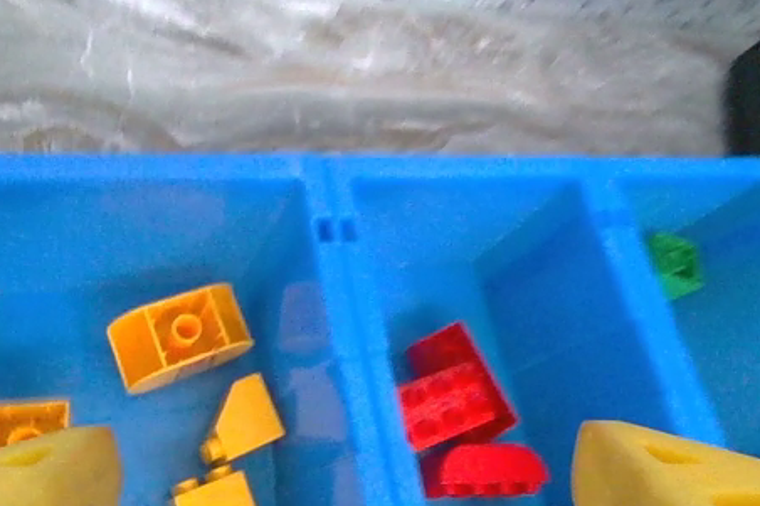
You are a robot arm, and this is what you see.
[request] Where in the image can you see the bright blue three-compartment plastic tray?
[reply] (x=58, y=263)
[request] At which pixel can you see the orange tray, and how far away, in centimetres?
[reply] Not visible.
